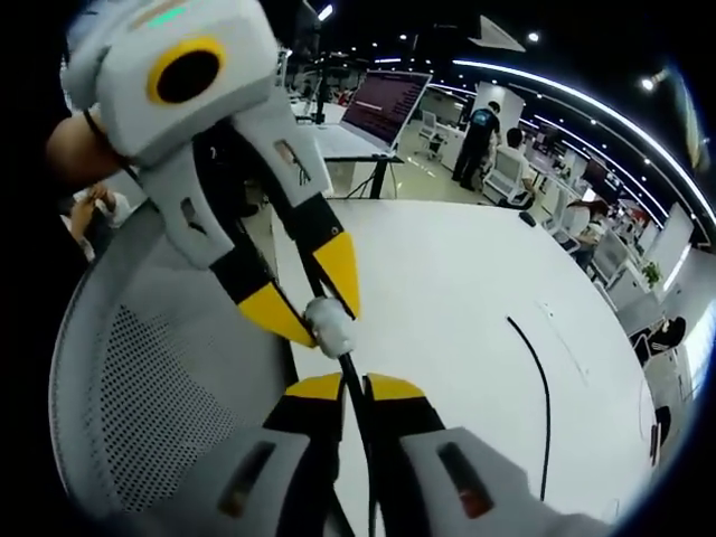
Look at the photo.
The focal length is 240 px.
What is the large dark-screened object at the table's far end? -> It is a monitor or display screen.
Roughly how much farther back than the spot at pixel <462, 171> is the spot at pixel <538, 201>? Give it in metres. Tell me briefly. -> Around 0.53 m deeper.
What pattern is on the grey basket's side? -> Many small holes
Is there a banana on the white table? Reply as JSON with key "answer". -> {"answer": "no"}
What's the range from the camera to the spot at pixel <442, 368>? Give it in metres. Answer in a sentence. -> Its depth is about 0.32 m.
I'd like the distance from the camera to the spot at pixel <497, 234>. Give it in metres. Tell me briefly. -> About 0.68 m.
What is the depth value of the spot at <329, 326>? Give it in metres. Answer in a sentence. -> It's roughly 0.11 m from the lens.
